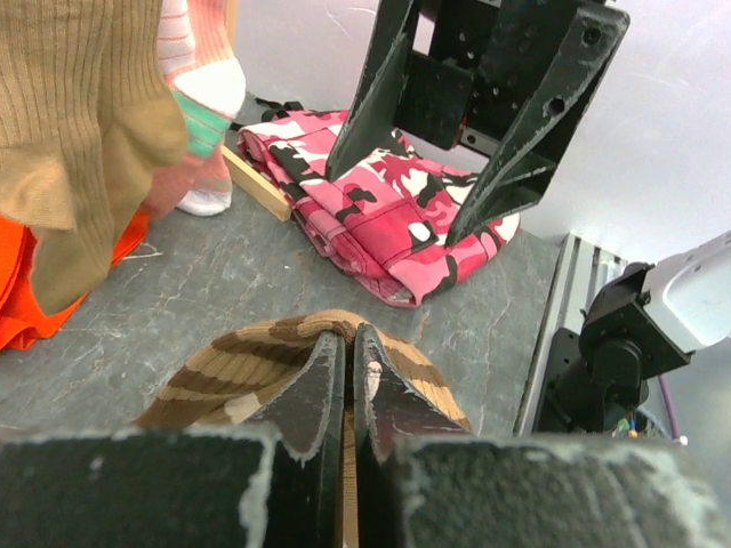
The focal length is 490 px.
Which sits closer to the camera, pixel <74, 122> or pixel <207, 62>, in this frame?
Pixel <74, 122>

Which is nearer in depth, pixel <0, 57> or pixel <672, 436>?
Pixel <0, 57>

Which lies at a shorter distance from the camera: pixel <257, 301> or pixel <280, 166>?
Pixel <257, 301>

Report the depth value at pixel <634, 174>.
Around 25 inches

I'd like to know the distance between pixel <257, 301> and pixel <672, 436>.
Around 17 inches

